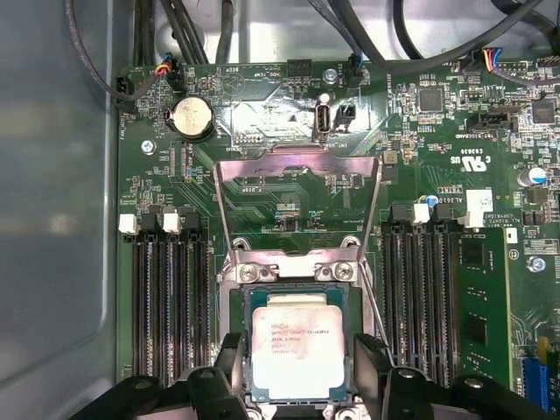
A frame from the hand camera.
[request] depth of pixel (76, 129)
a) 32.5 cm
b) 6.7 cm
c) 3.1 cm
d) 14.8 cm
[reply] d
[request] More than 7 cm between the camera and pixel (93, 102)?
a) Yes
b) No
[reply] a
[request] How far is it from pixel (455, 150) over to pixel (76, 129)?
a) 11.2 cm
b) 18.0 cm
[reply] b
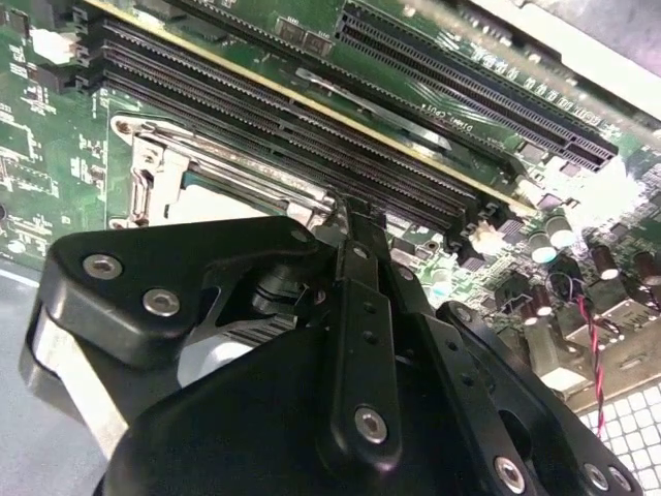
[request] depth of pixel (650, 377)
a) 2.5 cm
b) 4.5 cm
c) 14.7 cm
d) 8.1 cm
[reply] c
[request] More than 20 cm between the camera and pixel (545, 177)?
a) Yes
b) No
[reply] b
[request] How far is it from pixel (419, 44) over to pixel (545, 177)?
a) 6.6 cm
b) 9.6 cm
c) 14.0 cm
[reply] a
